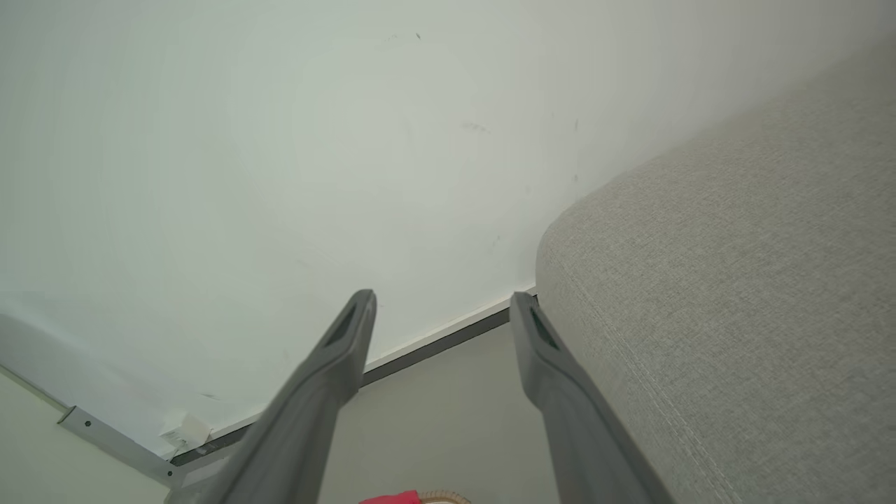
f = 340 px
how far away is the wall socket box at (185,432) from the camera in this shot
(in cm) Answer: I'd estimate 91.2 centimetres.
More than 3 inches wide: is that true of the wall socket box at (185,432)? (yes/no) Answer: yes
